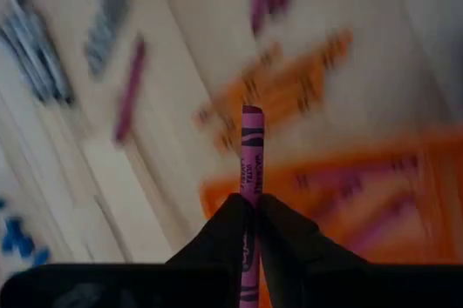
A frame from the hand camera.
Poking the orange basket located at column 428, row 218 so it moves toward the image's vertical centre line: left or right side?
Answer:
right
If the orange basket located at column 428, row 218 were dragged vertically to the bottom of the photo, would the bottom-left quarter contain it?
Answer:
no
